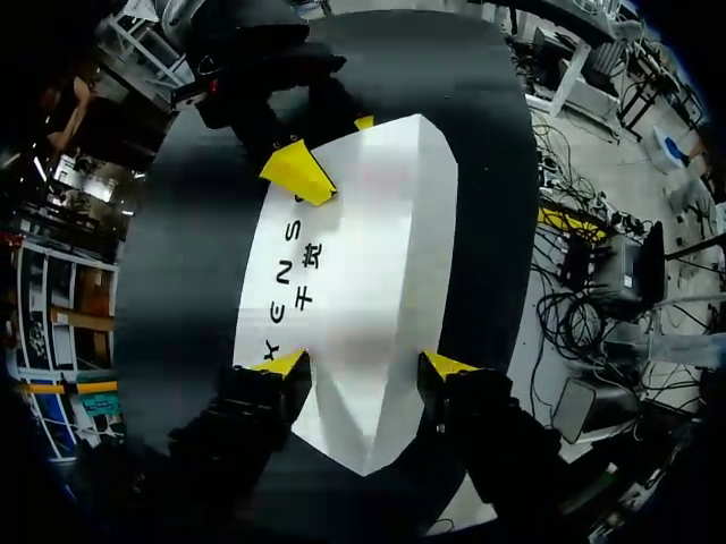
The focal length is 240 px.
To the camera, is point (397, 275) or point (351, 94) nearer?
point (397, 275)

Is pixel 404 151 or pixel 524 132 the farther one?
pixel 524 132

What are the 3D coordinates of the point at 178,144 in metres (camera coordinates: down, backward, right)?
(-0.240, -0.318, -0.365)

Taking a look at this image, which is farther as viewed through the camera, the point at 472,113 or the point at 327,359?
the point at 472,113

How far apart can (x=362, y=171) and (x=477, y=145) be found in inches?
5.74

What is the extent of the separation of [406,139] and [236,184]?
8.87 inches

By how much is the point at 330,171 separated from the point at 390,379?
123 millimetres

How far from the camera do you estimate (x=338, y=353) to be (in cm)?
11.2

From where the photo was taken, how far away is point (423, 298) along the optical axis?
0.11 m

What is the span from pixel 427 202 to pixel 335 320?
7.3cm

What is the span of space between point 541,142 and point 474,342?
1.31 metres

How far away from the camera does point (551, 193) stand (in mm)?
820

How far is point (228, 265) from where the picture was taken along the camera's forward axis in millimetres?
229

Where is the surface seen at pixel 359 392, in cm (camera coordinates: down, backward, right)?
(6.0, -10.2, -0.3)

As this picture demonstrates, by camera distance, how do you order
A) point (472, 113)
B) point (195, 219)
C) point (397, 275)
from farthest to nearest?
point (195, 219) > point (472, 113) > point (397, 275)

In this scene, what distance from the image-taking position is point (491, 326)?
16.7 centimetres

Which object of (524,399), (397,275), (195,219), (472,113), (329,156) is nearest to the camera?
(397,275)

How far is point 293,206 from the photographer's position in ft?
0.52

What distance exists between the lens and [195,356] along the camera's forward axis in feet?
0.74

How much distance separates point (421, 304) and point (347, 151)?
0.10 meters

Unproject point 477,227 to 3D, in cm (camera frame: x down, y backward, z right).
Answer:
(-3.3, -18.2, 9.3)

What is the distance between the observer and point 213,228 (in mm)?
244

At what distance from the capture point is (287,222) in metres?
0.16
